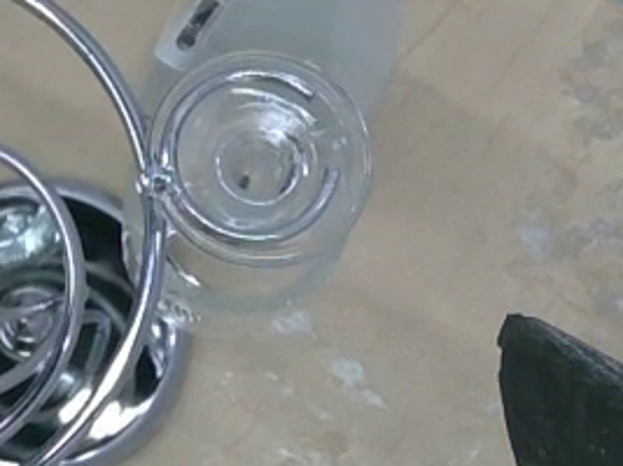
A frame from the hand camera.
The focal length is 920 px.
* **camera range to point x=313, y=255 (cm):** 23.5
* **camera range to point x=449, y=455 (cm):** 45.5
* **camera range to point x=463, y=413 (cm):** 46.0
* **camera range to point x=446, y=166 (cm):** 48.9
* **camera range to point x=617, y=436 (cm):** 10.6
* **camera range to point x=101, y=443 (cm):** 41.2
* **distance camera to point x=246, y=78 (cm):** 23.1
